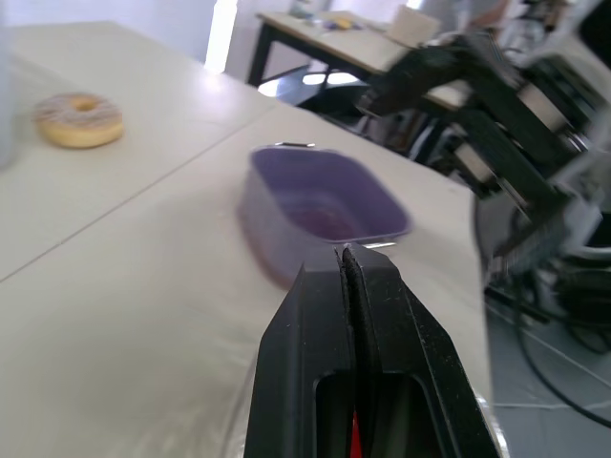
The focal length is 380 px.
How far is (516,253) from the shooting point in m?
0.16

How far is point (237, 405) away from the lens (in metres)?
0.25

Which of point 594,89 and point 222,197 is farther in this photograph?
point 222,197

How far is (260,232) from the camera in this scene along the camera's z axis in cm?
33.9

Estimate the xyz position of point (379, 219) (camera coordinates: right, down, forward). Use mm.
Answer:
(79, -9, 408)

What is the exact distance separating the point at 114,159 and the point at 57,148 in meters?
0.06

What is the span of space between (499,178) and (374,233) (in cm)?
24.5

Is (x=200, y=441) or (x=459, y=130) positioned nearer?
(x=459, y=130)

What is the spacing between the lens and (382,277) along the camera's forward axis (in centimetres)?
7.4

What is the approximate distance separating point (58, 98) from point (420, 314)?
46.8 cm

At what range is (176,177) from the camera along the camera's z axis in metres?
0.42

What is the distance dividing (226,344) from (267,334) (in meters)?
0.23

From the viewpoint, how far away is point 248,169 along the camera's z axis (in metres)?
0.35

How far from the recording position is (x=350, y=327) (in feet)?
0.21

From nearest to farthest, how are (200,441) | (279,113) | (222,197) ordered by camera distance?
1. (200,441)
2. (222,197)
3. (279,113)

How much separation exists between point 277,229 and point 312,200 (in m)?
0.14

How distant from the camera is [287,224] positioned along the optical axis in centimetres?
30.1

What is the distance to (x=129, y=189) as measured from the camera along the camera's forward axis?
1.251 feet

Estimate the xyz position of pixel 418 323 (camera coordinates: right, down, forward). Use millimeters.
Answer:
(20, 17, 65)

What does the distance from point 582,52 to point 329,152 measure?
0.950ft

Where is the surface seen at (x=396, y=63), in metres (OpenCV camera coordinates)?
(0.036, -0.066, 0.149)

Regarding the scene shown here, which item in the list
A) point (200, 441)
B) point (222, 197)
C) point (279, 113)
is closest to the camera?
point (200, 441)

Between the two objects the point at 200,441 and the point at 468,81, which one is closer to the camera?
the point at 468,81
